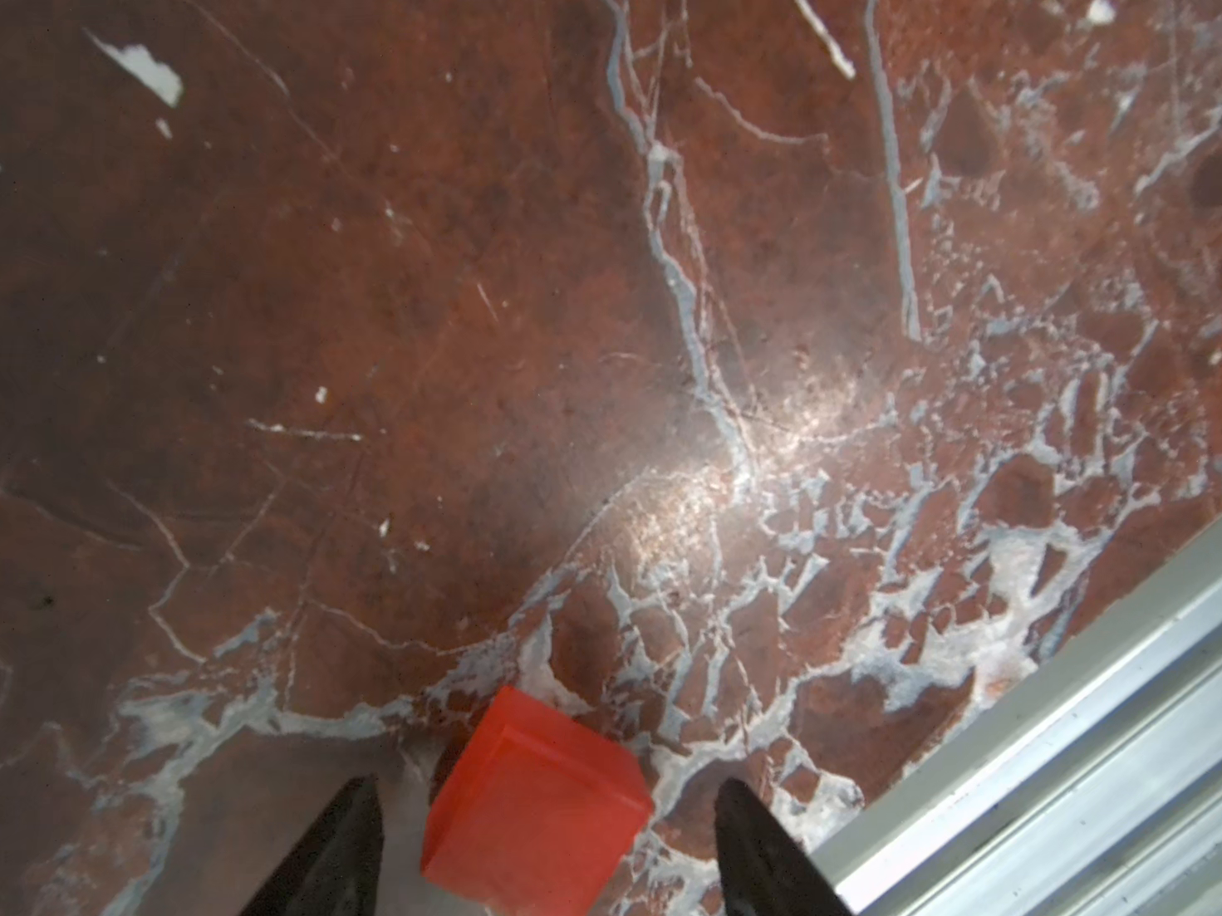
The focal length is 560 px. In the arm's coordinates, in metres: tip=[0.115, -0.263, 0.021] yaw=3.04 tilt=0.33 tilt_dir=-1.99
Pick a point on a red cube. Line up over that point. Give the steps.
Red cube: at (534, 810)
Spot straight below the gripper: (549, 810)
Gap right in the image ~ -0.002 m
Gap up in the image ~ 0.000 m
Image right, in the arm's axes = (cos(yaw), sin(yaw)) = (cos(3.04), sin(3.04)) = (-0.995, 0.101)
Image up, in the arm's axes = (-sin(yaw), cos(yaw)) = (-0.101, -0.995)
Move = gap right * image right + gap up * image up = -0.002 * (-0.995, 0.101) + 0.000 * (-0.101, -0.995) = (0.002, 0.000) m
Goal = tip + move = (0.115, -0.263) + (0.002, 0.000) = (0.117, -0.263) m
Distance to move = sqrt(0.002**2 + 0.000**2) = 0.002 m
Lined up to begin with (within 0.02 m)? 0.002 < 0.02, so yes
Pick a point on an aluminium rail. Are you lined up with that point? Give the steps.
Aluminium rail: at (1142, 733)
Spot straight below the gripper: (549, 810)
Gap right in the image ~ 0.134 m
Gap up in the image ~ -0.003 m
Image right, in the arm's axes = (cos(yaw), sin(yaw)) = (cos(3.04), sin(3.04)) = (-0.995, 0.101)
Image up, in the arm's axes = (-sin(yaw), cos(yaw)) = (-0.101, -0.995)
Move = gap right * image right + gap up * image up = 0.134 * (-0.995, 0.101) + (-0.003) * (-0.101, -0.995) = (-0.133, 0.017) m
Goal = tip + move = (0.115, -0.263) + (-0.133, 0.017) = (-0.018, -0.246) m
Distance to move = sqrt((-0.133)**2 + 0.017**2) = 0.134 m
Lined up (within 0.02 m)? 0.134 >= 0.02, so no
